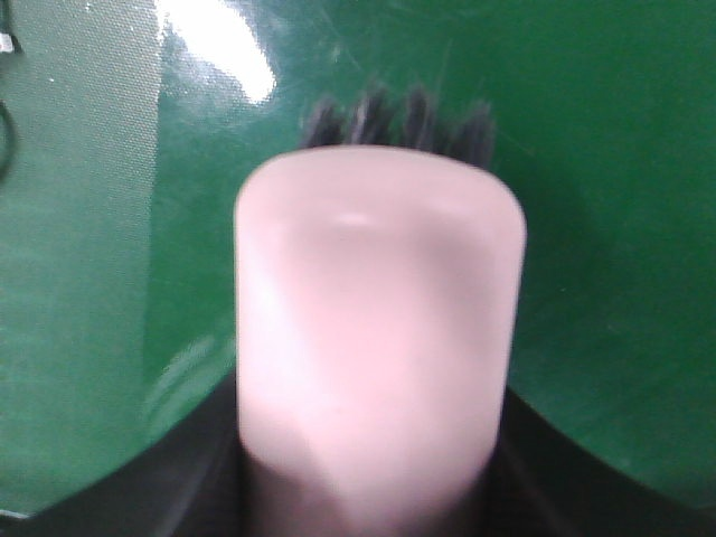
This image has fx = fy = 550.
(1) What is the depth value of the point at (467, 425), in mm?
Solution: about 89 millimetres
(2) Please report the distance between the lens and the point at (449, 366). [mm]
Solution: about 84 millimetres
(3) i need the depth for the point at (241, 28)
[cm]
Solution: about 19.5 centimetres
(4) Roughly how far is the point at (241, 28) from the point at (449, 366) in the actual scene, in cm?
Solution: about 15.6 centimetres
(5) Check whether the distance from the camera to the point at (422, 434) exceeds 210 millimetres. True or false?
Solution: false
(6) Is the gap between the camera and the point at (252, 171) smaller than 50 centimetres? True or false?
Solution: true
